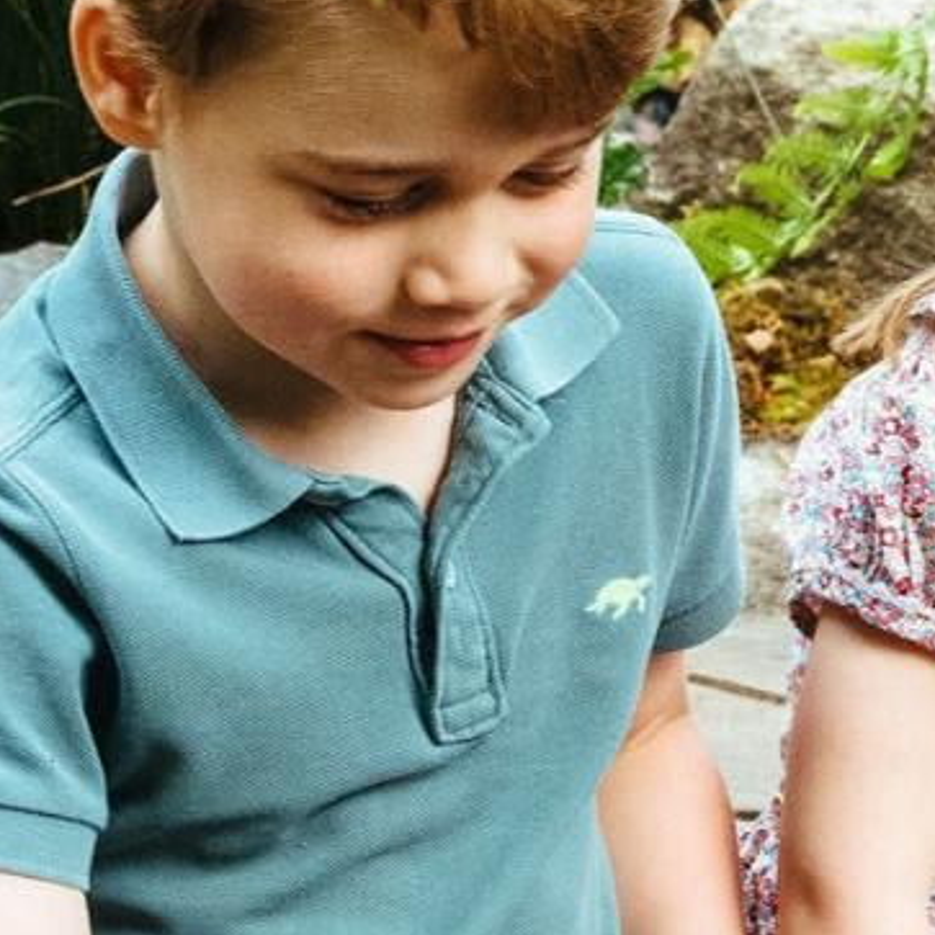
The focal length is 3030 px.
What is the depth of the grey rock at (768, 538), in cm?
346.7
